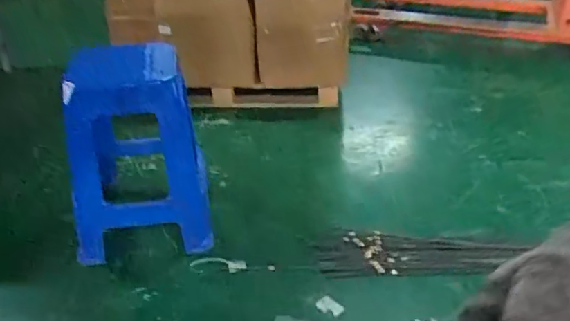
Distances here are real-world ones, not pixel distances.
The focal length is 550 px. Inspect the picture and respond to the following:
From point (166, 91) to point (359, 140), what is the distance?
3.171 ft

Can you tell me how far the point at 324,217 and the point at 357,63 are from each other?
109.8 centimetres

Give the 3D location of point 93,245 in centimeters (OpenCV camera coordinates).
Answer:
(-54.5, 24.2, 156.5)

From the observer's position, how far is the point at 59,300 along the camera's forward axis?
1475 mm

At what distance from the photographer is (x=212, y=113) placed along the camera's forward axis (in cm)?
228.1

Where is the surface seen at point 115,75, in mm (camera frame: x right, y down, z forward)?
(-433, -216, 1400)

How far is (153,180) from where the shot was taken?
81.79 inches

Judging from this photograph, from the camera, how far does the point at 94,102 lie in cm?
144.7

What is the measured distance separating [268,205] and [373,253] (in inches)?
19.04

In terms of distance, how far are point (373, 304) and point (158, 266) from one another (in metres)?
0.633

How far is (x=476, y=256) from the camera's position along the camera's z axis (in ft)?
5.302

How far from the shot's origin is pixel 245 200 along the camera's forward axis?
1.945 m

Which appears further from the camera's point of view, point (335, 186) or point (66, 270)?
point (335, 186)

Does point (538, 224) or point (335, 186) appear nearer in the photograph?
point (538, 224)

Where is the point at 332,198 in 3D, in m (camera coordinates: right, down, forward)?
(0.176, 0.140, 2.036)

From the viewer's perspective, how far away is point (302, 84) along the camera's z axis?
2499 mm

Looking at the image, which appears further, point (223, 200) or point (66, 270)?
point (223, 200)

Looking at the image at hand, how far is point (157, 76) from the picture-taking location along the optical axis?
1.533 metres

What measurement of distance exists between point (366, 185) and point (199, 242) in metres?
0.693

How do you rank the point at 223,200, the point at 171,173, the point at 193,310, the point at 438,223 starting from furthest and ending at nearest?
1. the point at 438,223
2. the point at 223,200
3. the point at 171,173
4. the point at 193,310

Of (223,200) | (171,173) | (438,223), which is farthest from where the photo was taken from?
(438,223)

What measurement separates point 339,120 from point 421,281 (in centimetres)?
94.5

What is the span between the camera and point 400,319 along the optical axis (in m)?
1.449
